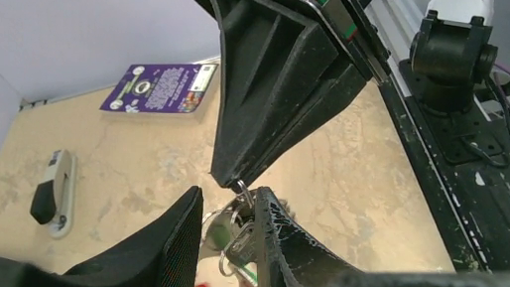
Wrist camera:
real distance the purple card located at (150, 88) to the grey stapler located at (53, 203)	26 centimetres.
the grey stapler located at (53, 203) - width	6 centimetres.
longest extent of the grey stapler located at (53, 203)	14 centimetres.
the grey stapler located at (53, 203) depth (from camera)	56 centimetres.
